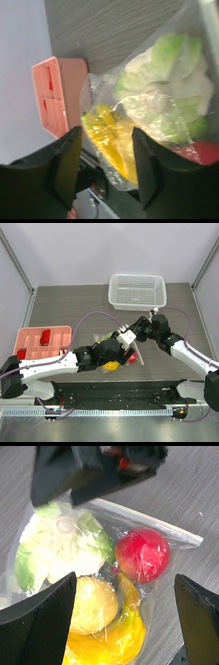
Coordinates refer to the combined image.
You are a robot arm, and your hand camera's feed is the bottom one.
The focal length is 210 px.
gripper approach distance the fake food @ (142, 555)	3.3 inches
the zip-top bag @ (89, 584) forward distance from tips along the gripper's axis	1.9 inches
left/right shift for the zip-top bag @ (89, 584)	1.9 inches to the left
